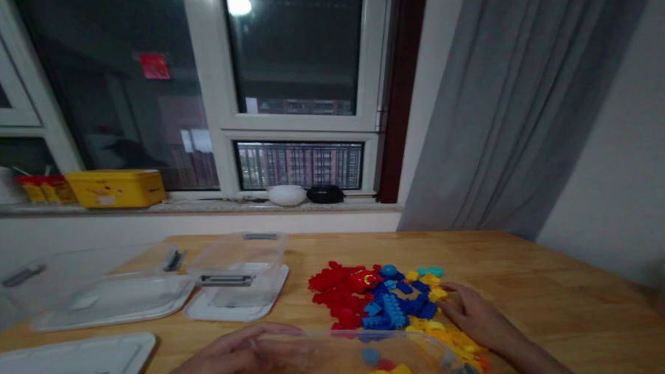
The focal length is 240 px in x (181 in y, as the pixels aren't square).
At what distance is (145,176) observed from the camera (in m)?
0.810

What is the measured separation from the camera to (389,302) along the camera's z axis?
404mm

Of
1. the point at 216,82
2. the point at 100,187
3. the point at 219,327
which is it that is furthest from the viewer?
the point at 216,82

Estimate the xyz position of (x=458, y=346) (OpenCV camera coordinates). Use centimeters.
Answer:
(19.6, 32.6, 31.8)

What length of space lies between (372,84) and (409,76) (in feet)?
0.481

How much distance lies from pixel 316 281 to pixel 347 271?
0.295 feet

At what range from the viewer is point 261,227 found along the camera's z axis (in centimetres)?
84.7

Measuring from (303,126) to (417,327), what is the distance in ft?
2.867

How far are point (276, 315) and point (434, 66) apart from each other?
0.958m

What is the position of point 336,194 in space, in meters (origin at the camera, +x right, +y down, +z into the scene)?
(0.016, 0.041, 0.889)

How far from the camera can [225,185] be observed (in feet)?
3.120

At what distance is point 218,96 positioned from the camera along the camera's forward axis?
0.881 meters

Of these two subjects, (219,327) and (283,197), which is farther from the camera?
(283,197)

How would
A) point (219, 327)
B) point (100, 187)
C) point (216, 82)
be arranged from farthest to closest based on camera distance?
point (216, 82), point (100, 187), point (219, 327)

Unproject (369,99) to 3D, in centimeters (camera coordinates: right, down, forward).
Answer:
(12.9, -40.2, 92.4)

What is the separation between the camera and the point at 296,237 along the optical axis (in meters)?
0.846

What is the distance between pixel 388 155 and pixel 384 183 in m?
0.127

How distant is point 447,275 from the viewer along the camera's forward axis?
0.583 metres

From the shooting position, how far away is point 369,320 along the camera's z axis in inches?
14.79

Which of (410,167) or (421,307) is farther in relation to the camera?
(410,167)

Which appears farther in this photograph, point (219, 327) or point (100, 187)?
point (100, 187)

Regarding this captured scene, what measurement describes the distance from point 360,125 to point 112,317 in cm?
97.8

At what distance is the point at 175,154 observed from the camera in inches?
125.01
